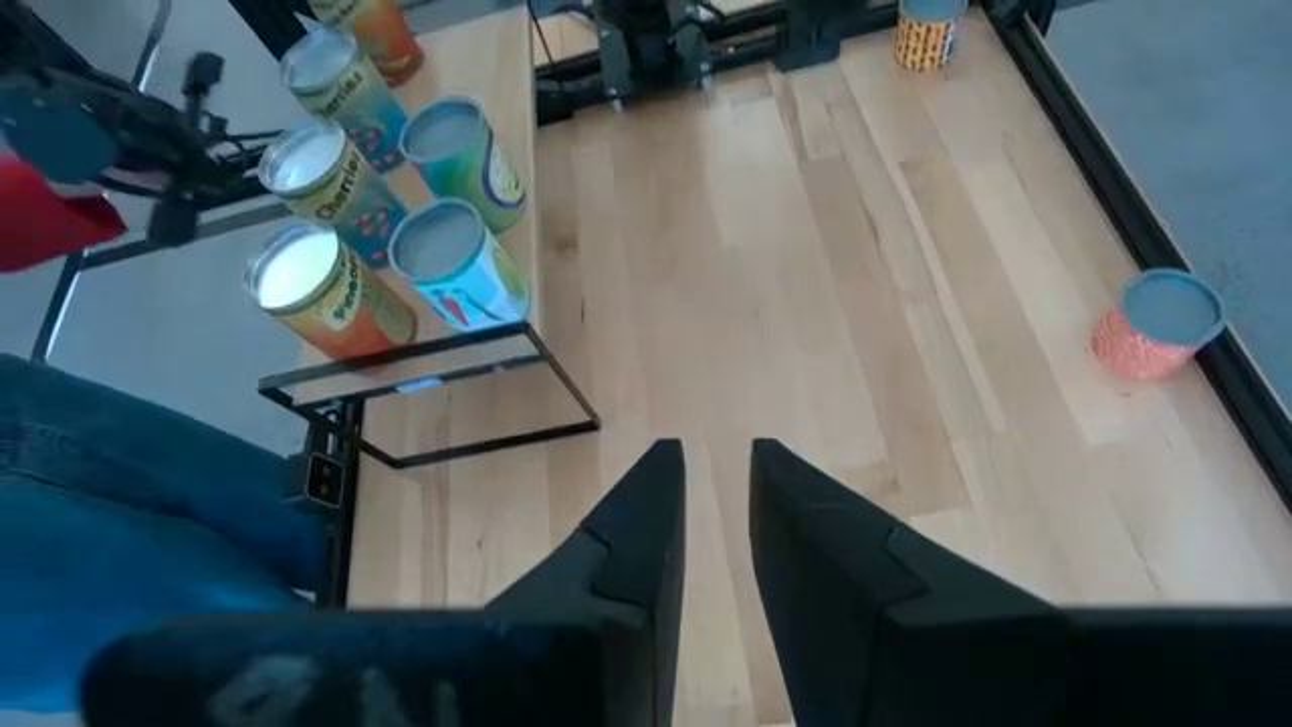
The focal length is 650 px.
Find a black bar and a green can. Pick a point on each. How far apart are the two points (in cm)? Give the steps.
Black bar: pixel (1254, 406), depth: about 46.3 cm
Green can: pixel (447, 140), depth: about 46.1 cm
Offset in the image plane: about 60.9 cm
Depth offset = 46.3 - 46.1 = 0.2 cm
Straight-line distance = sqrt(offset in the image plane^2 + depth offset^2) = sqrt(60.9^2 + 0.2^2) = 60.9 cm
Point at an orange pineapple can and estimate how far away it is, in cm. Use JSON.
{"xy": [374, 33], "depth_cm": 58.8}
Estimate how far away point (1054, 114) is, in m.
0.623
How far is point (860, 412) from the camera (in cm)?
53.8
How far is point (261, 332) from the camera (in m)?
1.906
